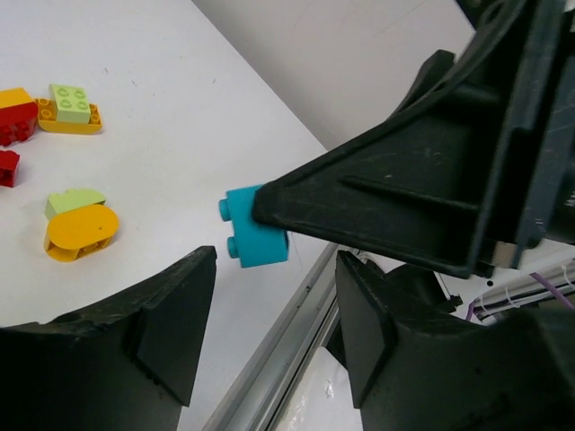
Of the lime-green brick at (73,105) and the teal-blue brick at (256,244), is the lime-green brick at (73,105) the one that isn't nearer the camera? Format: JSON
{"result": "yes"}
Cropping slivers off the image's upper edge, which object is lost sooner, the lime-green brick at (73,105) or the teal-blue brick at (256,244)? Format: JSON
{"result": "the lime-green brick"}
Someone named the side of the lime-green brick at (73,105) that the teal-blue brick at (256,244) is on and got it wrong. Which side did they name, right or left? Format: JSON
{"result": "left"}
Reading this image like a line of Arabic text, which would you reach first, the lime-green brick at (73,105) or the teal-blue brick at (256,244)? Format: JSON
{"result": "the teal-blue brick"}
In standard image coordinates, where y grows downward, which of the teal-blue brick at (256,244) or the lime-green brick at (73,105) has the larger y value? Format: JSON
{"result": "the teal-blue brick"}
